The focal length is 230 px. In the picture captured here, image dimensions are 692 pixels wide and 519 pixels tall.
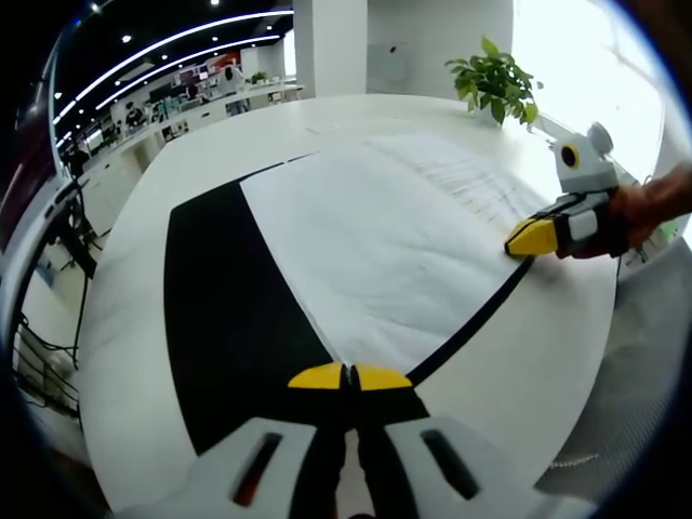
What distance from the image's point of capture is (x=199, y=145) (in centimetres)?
46.7

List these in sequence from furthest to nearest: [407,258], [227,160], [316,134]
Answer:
1. [316,134]
2. [227,160]
3. [407,258]

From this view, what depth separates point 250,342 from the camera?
0.436 ft

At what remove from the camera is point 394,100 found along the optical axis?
2.674 ft

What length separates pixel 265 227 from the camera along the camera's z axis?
208 mm

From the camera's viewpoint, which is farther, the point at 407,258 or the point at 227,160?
the point at 227,160

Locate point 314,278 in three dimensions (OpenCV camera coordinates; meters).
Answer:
(-0.025, 0.014, 0.166)

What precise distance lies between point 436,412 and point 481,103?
0.92m

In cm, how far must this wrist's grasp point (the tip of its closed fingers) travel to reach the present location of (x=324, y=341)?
2.7

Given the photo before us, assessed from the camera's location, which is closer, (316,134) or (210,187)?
(210,187)

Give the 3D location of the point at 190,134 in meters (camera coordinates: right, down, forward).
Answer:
(-0.608, -0.480, 0.622)

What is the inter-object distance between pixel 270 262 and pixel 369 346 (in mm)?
103

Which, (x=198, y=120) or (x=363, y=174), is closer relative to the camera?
(x=363, y=174)

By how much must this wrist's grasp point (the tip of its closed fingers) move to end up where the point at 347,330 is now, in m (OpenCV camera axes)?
(-0.004, -0.014, 0.022)

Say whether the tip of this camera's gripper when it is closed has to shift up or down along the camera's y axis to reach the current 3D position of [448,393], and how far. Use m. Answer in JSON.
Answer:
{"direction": "down", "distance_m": 0.022}

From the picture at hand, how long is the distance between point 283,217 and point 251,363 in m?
0.14

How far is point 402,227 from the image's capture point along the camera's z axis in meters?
0.20

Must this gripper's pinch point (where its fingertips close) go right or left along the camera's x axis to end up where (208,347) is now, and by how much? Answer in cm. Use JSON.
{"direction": "left", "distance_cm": 10.1}

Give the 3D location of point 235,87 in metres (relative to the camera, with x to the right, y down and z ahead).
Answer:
(-1.999, -3.036, 2.777)

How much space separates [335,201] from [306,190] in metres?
0.04

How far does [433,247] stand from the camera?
181mm

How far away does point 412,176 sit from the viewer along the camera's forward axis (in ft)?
0.85

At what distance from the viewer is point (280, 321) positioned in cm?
14.3

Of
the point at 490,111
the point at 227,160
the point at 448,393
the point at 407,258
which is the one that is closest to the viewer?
the point at 448,393

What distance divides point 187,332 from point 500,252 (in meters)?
0.27

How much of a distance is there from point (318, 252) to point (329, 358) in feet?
0.28

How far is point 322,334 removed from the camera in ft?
0.45
